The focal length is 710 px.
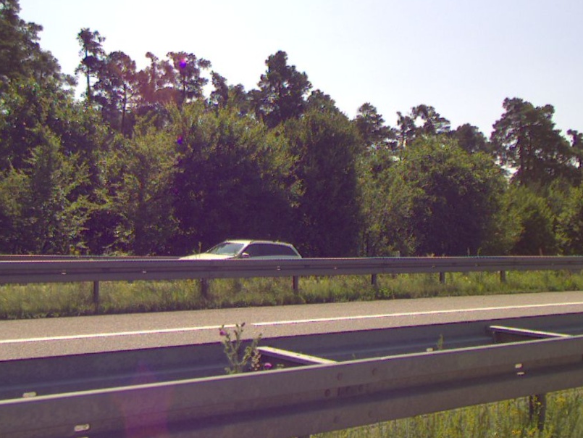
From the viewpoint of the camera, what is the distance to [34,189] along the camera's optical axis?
28.5 metres

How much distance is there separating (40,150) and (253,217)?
10.1 m

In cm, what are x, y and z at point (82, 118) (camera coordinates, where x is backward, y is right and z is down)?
(-3723, -1121, -522)

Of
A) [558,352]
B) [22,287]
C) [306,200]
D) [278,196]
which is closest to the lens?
[558,352]

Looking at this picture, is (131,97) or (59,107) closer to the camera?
(59,107)

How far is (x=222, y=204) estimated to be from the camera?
105 ft

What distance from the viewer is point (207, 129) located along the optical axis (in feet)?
108

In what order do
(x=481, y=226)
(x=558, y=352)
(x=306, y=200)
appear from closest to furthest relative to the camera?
(x=558, y=352), (x=306, y=200), (x=481, y=226)

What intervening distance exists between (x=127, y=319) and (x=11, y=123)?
1107 inches

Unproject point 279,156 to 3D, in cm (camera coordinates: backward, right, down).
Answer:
(-3274, -63, -271)

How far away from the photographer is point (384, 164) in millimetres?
54275

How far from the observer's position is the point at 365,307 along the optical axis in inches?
456

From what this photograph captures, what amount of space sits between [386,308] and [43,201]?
2051 cm

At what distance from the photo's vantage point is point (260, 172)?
108ft

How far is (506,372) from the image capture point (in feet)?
13.8

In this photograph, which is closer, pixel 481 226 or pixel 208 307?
pixel 208 307

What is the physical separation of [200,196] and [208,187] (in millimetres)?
1405

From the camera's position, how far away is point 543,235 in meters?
58.8

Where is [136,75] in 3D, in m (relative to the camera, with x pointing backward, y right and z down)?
(-57.42, -12.76, -11.38)

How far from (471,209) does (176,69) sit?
92.7 feet

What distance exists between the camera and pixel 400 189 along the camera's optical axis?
44.5 meters

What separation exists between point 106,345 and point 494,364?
4.42 meters

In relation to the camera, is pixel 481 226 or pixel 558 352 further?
pixel 481 226
